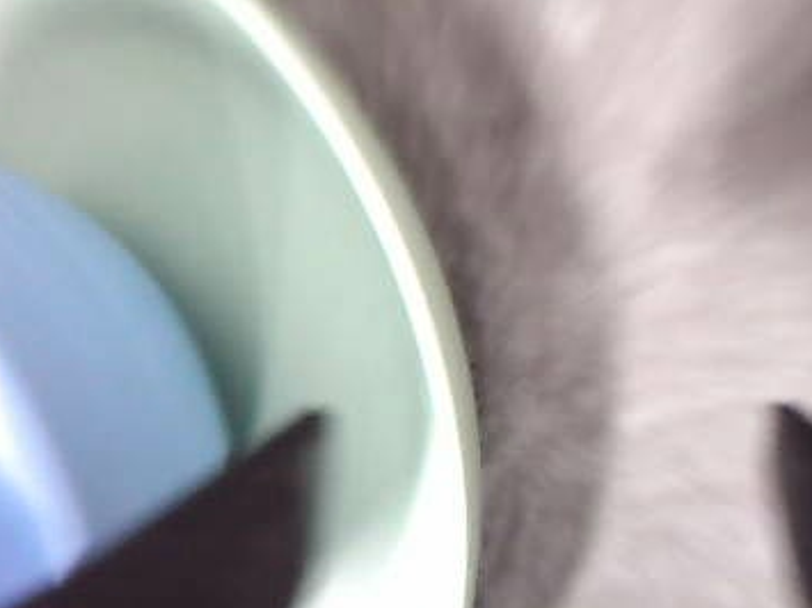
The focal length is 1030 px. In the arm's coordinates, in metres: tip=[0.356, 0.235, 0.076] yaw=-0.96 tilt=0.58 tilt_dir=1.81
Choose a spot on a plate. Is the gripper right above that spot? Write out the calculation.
Plate: pixel (10, 12)
Going straight down, the gripper lands at: (707, 335)
Error right in the image ~ -0.152 m
Error up in the image ~ 0.049 m
Image right, in the arm's axes = (cos(yaw), sin(yaw)) = (cos(-0.96), sin(-0.96)) = (0.574, -0.819)
Image up, in the arm's axes = (-sin(yaw), cos(yaw)) = (0.819, 0.574)
Move = error right * image right + error up * image up = -0.152 * (0.574, -0.819) + 0.049 * (0.819, 0.574) = (-0.047, 0.153) m
Goal = tip + move = (0.356, 0.235) + (-0.047, 0.153) = (0.309, 0.388) m
Distance to move = sqrt((-0.047)**2 + 0.153**2) = 0.160 m
Lined up (within 0.02 m)? 0.160 >= 0.02, so no
